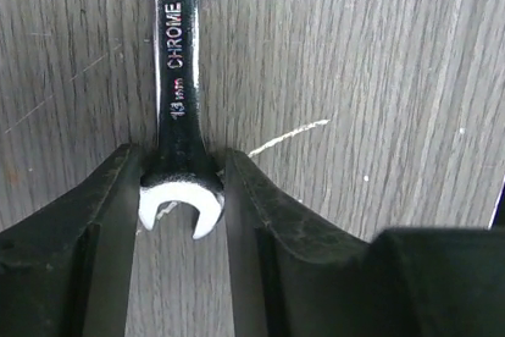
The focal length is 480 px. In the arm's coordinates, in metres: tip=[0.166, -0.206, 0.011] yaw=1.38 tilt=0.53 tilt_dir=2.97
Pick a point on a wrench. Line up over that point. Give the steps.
Wrench: at (179, 175)
Spot straight below the gripper: (179, 155)
Offset right in the picture ≈ 0.001 m
Offset up in the picture ≈ -0.004 m
Picture right, in the arm's axes = (cos(yaw), sin(yaw)) = (cos(1.38), sin(1.38)) = (0.190, 0.982)
Picture up, in the arm's axes = (-sin(yaw), cos(yaw)) = (-0.982, 0.190)
Move = offset right × picture right + offset up × picture up = 0.001 × (0.190, 0.982) + (-0.004) × (-0.982, 0.190) = (0.004, 0.000) m
Target = tip + move = (0.166, -0.206) + (0.004, 0.000) = (0.170, -0.206) m
Distance to move = √(0.004² + 0.000²) = 0.004 m
Already lined up (within 0.02 m)? 0.004 < 0.02, so yes
